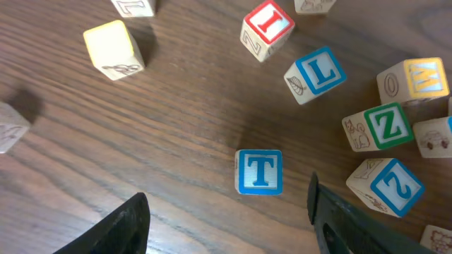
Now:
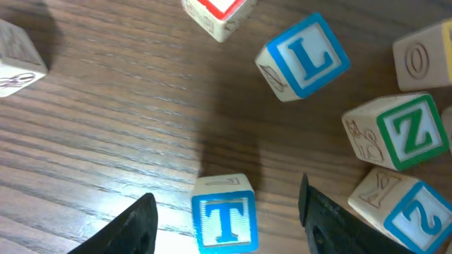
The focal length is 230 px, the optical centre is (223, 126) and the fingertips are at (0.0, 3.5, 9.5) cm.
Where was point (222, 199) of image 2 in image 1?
[260, 154]
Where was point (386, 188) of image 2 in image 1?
[373, 167]
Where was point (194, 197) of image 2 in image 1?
[241, 151]
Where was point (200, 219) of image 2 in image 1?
[244, 167]
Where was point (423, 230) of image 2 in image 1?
[398, 194]
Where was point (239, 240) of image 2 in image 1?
[269, 185]
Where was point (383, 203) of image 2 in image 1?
[370, 175]
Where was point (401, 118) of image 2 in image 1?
[380, 115]
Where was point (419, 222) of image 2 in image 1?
[395, 188]
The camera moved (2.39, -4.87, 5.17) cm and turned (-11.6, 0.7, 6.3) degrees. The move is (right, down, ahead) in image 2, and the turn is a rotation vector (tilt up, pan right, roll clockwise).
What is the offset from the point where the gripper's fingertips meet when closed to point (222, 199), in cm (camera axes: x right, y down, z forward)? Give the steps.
Same point in image 1: (260, 154)
Lens distortion: small
Corrected for the turn = (260, 154) rotated by (11.6, -0.7, -6.3) degrees = (257, 103)
Disparity in y = 103 − 199 = -96 px
Pixels from centre = 103 − 126 = -23 px
Depth = (focal length × move down − pixels from centre × move ahead) ÷ disparity = (230 × (-4.87) − (-23) × 5.17) ÷ (-96) = (-1120.1 − (-118.91)) ÷ (-96) = -1001.19 ÷ (-96) = 10.4 cm
Right of the camera = (x − centre x) × depth ÷ focal length = (222 − 223) × 10.4 ÷ 230 = 0.0 cm
Down from the camera = (y − centre y) × depth ÷ focal length = (199 − 126) × 10.4 ÷ 230 = 3.3 cm
From the fingertips = (right, down, depth) − fingertips = (0.0, 3.3, 10.4) − (0.0, 3.5, 9.5) = (0.0, -0.2, 0.9) cm
Would closing now pinch that exact spot? maybe
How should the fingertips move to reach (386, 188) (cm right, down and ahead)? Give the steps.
Same point in image 1: (373, 167)
Lens distortion: small
Corrected for the turn = (373, 167) rotated by (11.6, -0.7, -6.3) degrees = (369, 104)
Disparity in y = 104 − 188 = -84 px
Pixels from centre = 104 − 126 = -22 px
Depth = (focal length × move down − pixels from centre × move ahead) ÷ disparity = (230 × (-4.87) − (-22) × 5.17) ÷ (-84) = (-1120.1 − (-113.74)) ÷ (-84) = -1006.36 ÷ (-84) = 12.0 cm
Right of the camera = (x − centre x) × depth ÷ focal length = (386 − 223) × 12.0 ÷ 230 = 8.5 cm
Down from the camera = (y − centre y) × depth ÷ focal length = (188 − 126) × 12.0 ÷ 230 = 3.2 cm
From the fingertips = (right, down, depth) − fingertips = (8.5, 3.2, 12.0) − (0.0, 3.5, 9.5) = (8.5, -0.3, 2.5) cm
Would closing now pinch that exact spot? no
